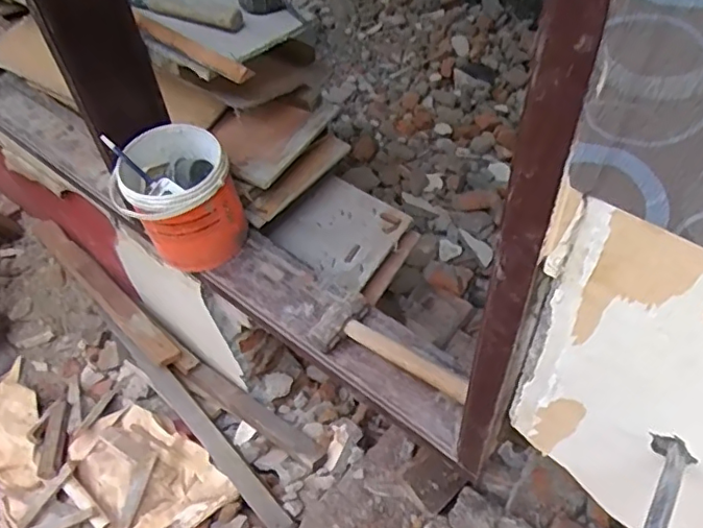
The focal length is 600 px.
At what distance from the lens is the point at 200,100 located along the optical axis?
3.694 ft

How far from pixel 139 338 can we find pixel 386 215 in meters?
0.74

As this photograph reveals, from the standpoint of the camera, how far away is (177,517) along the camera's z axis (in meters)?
1.32

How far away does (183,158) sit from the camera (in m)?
1.09

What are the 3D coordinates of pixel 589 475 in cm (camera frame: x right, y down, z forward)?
(24.3, 21.5, 61.0)

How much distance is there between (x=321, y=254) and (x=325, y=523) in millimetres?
557

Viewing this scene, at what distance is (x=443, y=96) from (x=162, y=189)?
4.849ft

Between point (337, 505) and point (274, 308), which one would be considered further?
point (337, 505)

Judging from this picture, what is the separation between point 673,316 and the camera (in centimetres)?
41.3

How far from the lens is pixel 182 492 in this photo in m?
1.41

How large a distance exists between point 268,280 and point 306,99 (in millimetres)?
392

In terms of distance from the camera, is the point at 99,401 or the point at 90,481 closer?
the point at 90,481

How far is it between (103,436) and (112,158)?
771 mm

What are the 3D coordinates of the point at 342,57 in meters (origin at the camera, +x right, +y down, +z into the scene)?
(-0.037, -0.856, 2.492)

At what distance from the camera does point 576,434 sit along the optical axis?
590mm

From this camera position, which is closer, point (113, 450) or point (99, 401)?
point (113, 450)

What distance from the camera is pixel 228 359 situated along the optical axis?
1496 mm

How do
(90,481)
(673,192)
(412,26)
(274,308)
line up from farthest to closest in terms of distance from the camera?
1. (412,26)
2. (90,481)
3. (274,308)
4. (673,192)

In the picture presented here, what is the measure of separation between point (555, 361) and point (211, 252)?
69.1cm

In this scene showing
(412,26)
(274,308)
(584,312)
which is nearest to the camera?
(584,312)

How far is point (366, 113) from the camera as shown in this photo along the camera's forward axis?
2.21 meters

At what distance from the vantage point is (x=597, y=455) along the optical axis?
1.920 feet

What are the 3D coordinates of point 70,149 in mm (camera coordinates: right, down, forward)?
(-680, -276, 1450)
